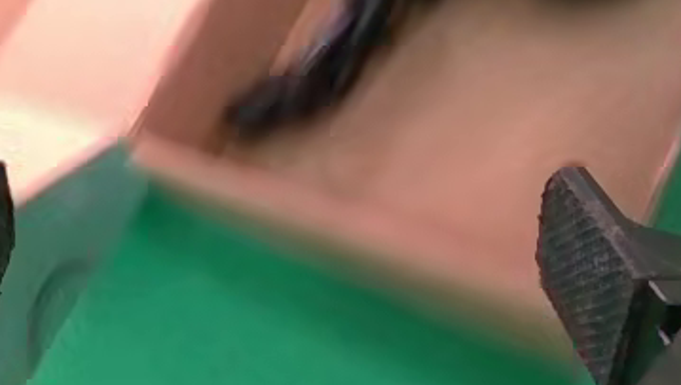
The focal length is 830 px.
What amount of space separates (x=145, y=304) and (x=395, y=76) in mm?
144

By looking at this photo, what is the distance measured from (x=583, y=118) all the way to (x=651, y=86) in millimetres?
26

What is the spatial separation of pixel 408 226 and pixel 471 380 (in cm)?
6.2

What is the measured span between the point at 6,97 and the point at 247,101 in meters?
0.14

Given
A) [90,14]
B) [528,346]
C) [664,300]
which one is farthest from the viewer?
[90,14]

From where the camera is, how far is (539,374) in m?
0.29

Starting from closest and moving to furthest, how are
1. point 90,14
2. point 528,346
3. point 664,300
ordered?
1. point 664,300
2. point 528,346
3. point 90,14

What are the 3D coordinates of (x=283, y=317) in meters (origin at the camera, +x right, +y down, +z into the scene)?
(-0.023, 0.049, 0.328)

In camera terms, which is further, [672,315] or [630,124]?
[630,124]

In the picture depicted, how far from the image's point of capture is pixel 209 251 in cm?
34.8

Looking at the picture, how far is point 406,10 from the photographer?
363 millimetres

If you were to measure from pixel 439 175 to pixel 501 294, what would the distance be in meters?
0.08

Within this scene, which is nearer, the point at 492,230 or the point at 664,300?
the point at 664,300

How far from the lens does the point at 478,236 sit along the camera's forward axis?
31.7 centimetres

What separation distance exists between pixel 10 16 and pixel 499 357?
0.32 m

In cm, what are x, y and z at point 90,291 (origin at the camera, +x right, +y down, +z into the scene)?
(-11.2, 4.4, 36.1)

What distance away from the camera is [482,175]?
1.068ft

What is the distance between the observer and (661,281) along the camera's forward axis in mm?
127

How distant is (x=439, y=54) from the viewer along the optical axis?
0.35 metres

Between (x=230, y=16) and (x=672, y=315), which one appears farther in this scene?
(x=230, y=16)

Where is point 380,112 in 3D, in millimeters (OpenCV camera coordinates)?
(15, -34, 349)

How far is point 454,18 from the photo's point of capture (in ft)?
1.16

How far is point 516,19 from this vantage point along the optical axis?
0.34m
